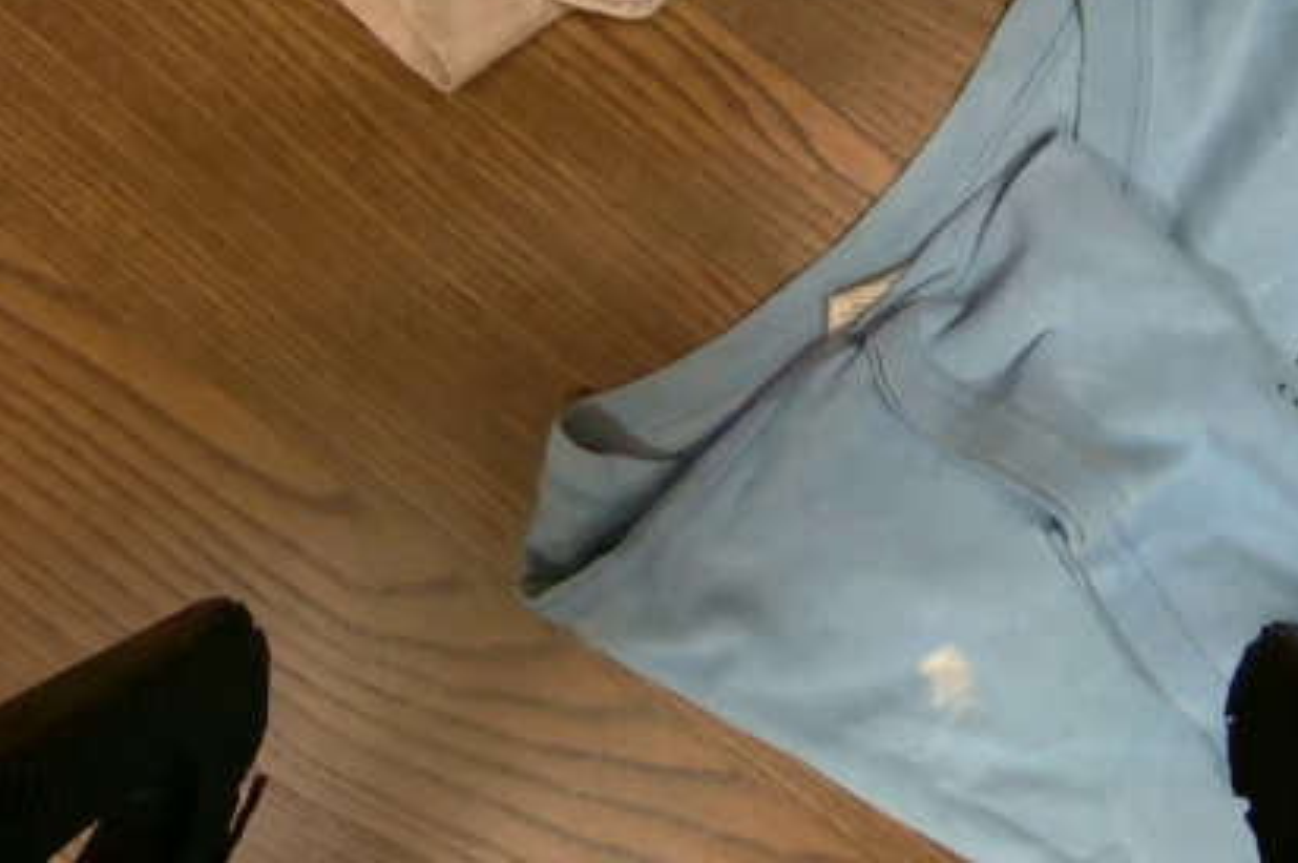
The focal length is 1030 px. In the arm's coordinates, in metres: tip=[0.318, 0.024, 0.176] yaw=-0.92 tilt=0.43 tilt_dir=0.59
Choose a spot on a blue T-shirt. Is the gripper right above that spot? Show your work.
Blue T-shirt: at (1268, 344)
Where the gripper would land: (732, 405)
Error right in the image ~ 0.145 m
Error up in the image ~ 0.019 m
Image right, in the arm's axes = (cos(yaw), sin(yaw)) = (cos(-0.92), sin(-0.92)) = (0.606, -0.796)
Image up, in the arm's axes = (-sin(yaw), cos(yaw)) = (0.796, 0.606)
Move = error right * image right + error up * image up = 0.145 * (0.606, -0.796) + 0.019 * (0.796, 0.606) = (0.103, -0.104) m
Goal = tip + move = (0.318, 0.024) + (0.103, -0.104) = (0.421, -0.080) m
Distance to move = sqrt(0.103**2 + (-0.104)**2) = 0.146 m
Lined up (within 0.02 m)? 0.146 >= 0.02, so no
